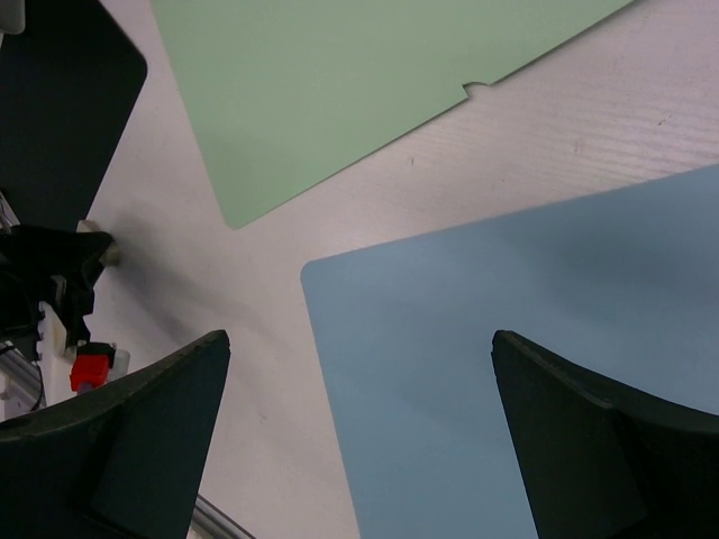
**Robot, is the green sheet @ (296, 87) under 30 cm from your finger tips?
A. Yes B. No**
A

**distance from fingertips to the blue sheet @ (604, 277)?
A. 6.2 cm B. 13.7 cm**
B

